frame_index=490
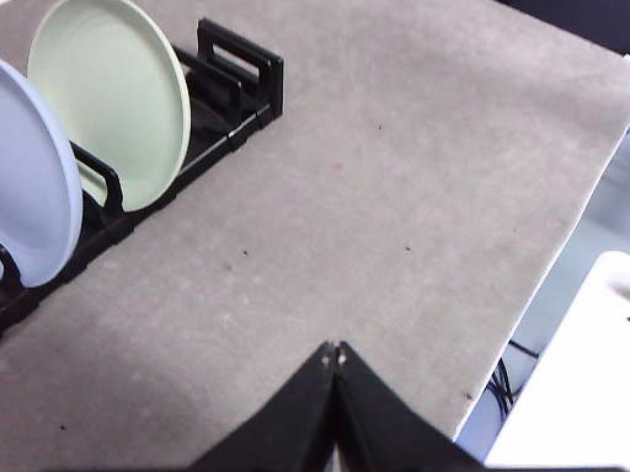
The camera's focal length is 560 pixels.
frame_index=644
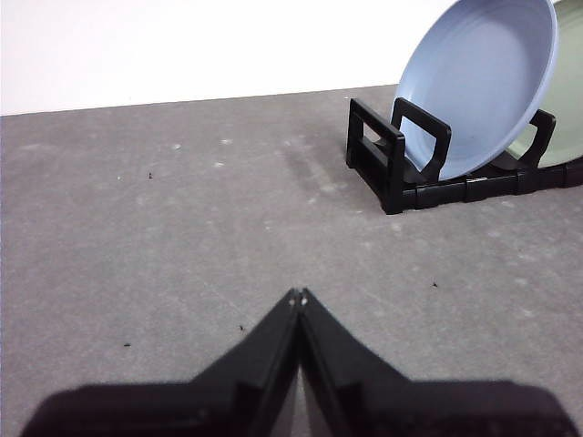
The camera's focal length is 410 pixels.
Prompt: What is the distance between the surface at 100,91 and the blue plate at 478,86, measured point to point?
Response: 562mm

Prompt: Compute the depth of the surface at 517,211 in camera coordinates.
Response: 395mm

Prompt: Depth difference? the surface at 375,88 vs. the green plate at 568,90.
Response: 316mm

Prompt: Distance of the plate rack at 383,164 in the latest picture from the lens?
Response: 400mm

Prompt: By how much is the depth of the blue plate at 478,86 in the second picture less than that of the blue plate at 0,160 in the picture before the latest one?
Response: 75mm

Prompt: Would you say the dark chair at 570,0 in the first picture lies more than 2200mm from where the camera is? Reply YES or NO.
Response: NO

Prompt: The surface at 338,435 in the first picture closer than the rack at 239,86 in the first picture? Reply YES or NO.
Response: YES

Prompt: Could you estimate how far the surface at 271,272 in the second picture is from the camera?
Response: 324mm

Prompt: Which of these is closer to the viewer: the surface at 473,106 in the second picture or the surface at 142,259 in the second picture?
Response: the surface at 142,259 in the second picture

